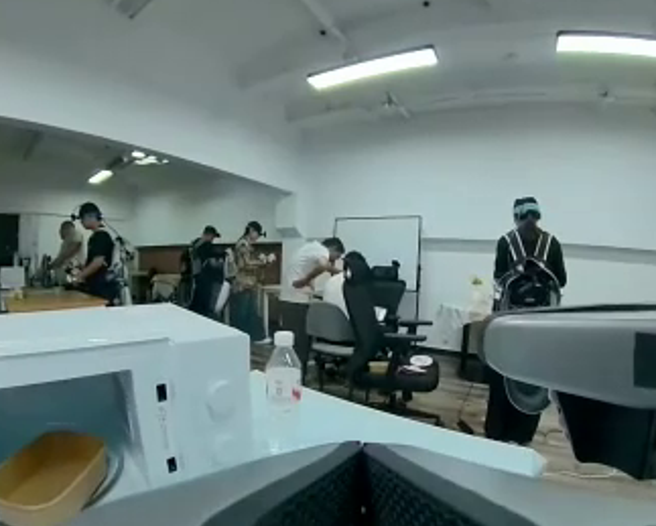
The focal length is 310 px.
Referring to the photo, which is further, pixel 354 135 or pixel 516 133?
pixel 354 135

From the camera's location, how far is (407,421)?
2.037ft

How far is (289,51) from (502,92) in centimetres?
232.0

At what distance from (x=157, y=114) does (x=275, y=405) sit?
318.2 centimetres

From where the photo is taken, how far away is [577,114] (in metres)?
2.65

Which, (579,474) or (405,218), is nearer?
(579,474)

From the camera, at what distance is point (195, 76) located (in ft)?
9.71

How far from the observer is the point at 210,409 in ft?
1.12

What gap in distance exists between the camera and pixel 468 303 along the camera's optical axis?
125.52 inches

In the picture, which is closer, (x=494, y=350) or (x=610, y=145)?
(x=494, y=350)

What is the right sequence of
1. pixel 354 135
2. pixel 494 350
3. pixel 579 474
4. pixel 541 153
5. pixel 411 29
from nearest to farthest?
pixel 494 350 → pixel 579 474 → pixel 411 29 → pixel 541 153 → pixel 354 135

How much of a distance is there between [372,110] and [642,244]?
3.43m

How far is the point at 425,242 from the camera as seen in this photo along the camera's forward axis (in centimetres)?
353.3

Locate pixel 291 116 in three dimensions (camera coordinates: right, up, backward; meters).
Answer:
(-0.522, 2.014, -4.097)

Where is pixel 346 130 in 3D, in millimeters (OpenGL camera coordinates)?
(226, 1812, -4085)

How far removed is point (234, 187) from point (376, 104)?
101.47 inches

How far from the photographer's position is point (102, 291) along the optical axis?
8.442ft

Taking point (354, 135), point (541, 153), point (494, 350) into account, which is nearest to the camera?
point (494, 350)

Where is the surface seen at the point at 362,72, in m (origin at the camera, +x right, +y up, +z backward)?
(0.269, 1.674, -2.485)

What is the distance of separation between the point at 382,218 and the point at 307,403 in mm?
3232

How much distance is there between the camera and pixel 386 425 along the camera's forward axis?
0.60m

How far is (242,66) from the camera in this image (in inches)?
131.87

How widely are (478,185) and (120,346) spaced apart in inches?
143.12
